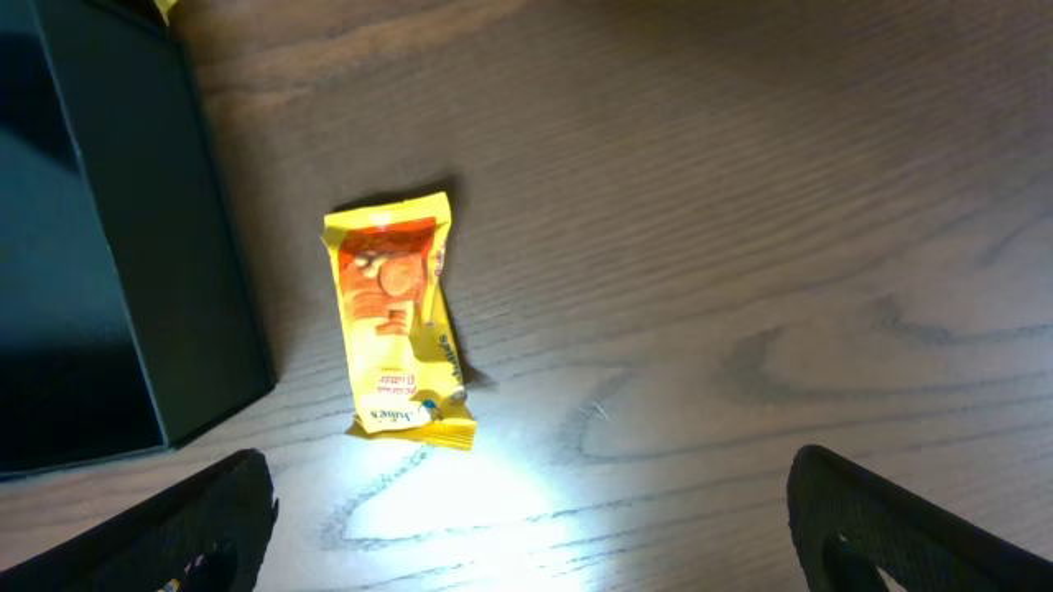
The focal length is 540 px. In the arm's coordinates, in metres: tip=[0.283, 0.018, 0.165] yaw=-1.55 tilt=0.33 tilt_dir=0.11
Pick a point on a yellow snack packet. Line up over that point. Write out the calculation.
Yellow snack packet: at (385, 239)
Spot straight below the gripper: (533, 328)
Offset right in the image: about -0.069 m
Offset up in the image: about 0.044 m
Image right, in the arm's axes = (cos(yaw), sin(yaw)) = (cos(-1.55), sin(-1.55)) = (0.021, -1.000)
Image up, in the arm's axes = (-sin(yaw), cos(yaw)) = (1.000, 0.021)
Move = offset right * image right + offset up * image up = -0.069 * (0.021, -1.000) + 0.044 * (1.000, 0.021) = (0.043, 0.070) m
New position = tip + move = (0.283, 0.018) + (0.043, 0.070) = (0.326, 0.088) m
Distance to move = sqrt(0.043^2 + 0.070^2) = 0.082 m
Already lined up (within 0.02 m)? 0.082 >= 0.02, so no
